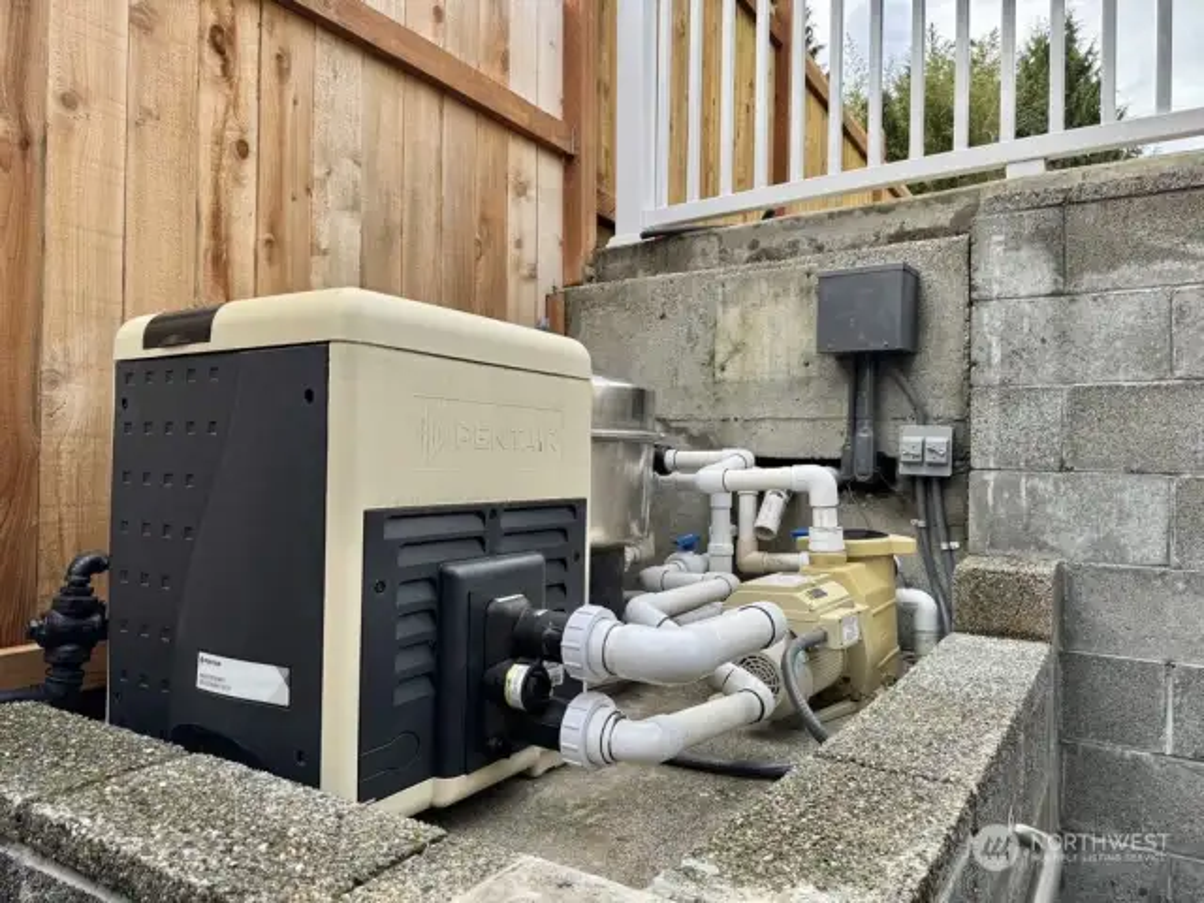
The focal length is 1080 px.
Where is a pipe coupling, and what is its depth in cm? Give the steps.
Location: (587, 642)
Endpoints: (580, 680), (593, 606)
Size in pixels = sqrt((593 - 580)^2 + (680 - 606)^2) = 75 px
Real size ≈ 10.6 cm
Distance from the camera = focal length * real size / size in pixels = 1080 * 10.6 / 75 = 152.6 cm
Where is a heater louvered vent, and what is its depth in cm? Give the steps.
Location: (416, 617)
Endpoints: (360, 798), (503, 505)
Size in pixels = sqrt((503 - 360)^2 + (798 - 505)^2) = 326 px
Real size ≈ 45.4 cm
Distance from the camera = focal length * real size / size in pixels = 1080 * 45.4 / 326 = 150.4 cm
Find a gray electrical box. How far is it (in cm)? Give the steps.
Location: (868, 309)
Endpoints: (815, 328), (918, 294)
Size in pixels = sqrt((918 - 815)^2 + (328 - 294)^2) = 108 px
Real size ≈ 26.9 cm
Distance from the camera = focal length * real size / size in pixels = 1080 * 26.9 / 108 = 269.0 cm
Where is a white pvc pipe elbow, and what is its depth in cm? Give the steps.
Location: (665, 648)
Endpoints: (561, 653), (787, 629)
Size in pixels = sqrt((787 - 561)^2 + (653 - 629)^2) = 227 px
Real size ≈ 32.1 cm
Distance from the camera = focal length * real size / size in pixels = 1080 * 32.1 / 227 = 152.7 cm
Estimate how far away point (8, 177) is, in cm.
185.2
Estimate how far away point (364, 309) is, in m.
1.409
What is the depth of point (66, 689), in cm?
173.2
